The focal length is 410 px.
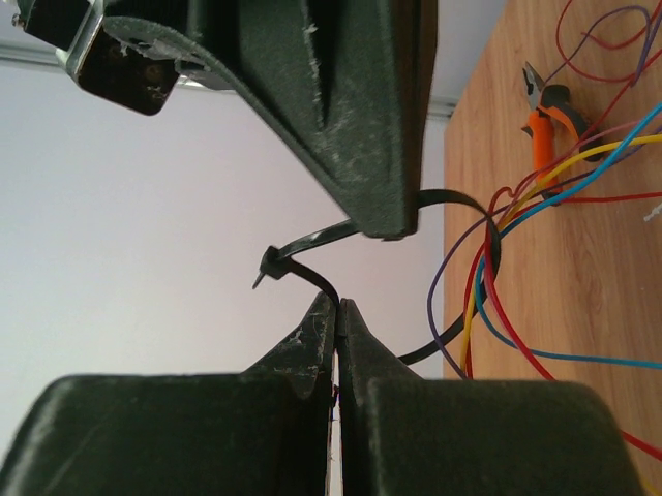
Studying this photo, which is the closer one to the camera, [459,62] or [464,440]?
[464,440]

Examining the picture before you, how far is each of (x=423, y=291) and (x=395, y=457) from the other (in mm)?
640

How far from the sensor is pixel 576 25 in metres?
0.337

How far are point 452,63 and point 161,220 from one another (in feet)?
1.853

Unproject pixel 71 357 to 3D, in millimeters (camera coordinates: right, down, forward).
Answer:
(-394, 156, 593)

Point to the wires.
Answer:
(517, 202)

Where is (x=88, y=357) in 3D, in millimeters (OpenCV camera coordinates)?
(-370, 157, 594)

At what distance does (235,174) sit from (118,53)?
1.831 feet

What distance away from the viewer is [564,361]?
0.985 ft

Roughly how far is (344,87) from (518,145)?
1.242 ft

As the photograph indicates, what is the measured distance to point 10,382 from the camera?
0.575 meters

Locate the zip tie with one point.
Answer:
(310, 244)

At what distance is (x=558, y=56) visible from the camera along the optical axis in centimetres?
36.1

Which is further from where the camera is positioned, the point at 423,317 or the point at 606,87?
the point at 423,317

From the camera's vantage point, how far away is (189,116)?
758 millimetres

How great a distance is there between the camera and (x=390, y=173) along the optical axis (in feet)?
0.326

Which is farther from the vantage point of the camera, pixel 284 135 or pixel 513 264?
pixel 513 264

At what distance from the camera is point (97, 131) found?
733 mm

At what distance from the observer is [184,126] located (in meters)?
0.750
